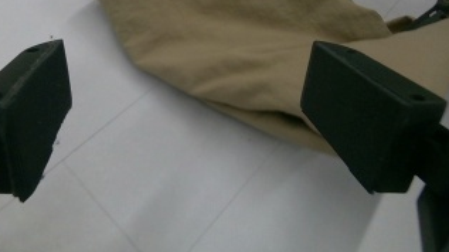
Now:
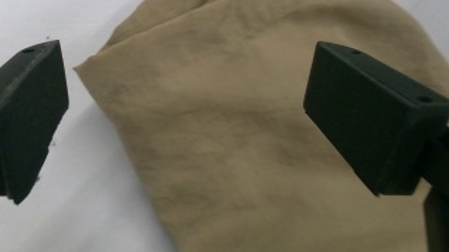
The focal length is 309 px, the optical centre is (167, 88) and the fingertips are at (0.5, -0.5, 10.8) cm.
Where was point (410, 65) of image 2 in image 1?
out of view
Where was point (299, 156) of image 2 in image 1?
[209, 6]
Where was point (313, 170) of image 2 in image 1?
[221, 18]
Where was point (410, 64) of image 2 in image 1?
out of view
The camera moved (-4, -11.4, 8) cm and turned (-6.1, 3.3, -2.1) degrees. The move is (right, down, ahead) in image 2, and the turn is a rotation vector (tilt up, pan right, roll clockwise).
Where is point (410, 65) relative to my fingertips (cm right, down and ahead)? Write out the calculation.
Match in image 1: out of view, so can't triangulate
Depth by eye ≈ 16.5 cm
Right of the camera = (x - centre x) × depth / focal length = (410 - 167) × 16.5 / 309 = 13.0 cm
Down from the camera = (y - centre y) × depth / focal length = (65 - 88) × 16.5 / 309 = -1.2 cm
From the fingertips = (right, down, depth) - fingertips = (13.0, -1.2, 16.5) - (0.5, -0.5, 10.8) = (12.5, -0.7, 5.7) cm
Between the fingers? no
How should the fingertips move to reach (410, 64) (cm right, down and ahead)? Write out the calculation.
Match in image 1: out of view, so can't triangulate
Depth by eye ≈ 16.6 cm
Right of the camera = (x - centre x) × depth / focal length = (410 - 167) × 16.6 / 309 = 13.1 cm
Down from the camera = (y - centre y) × depth / focal length = (64 - 88) × 16.6 / 309 = -1.3 cm
From the fingertips = (right, down, depth) - fingertips = (13.1, -1.3, 16.6) - (0.5, -0.5, 10.8) = (12.6, -0.8, 5.8) cm
Between the fingers? no
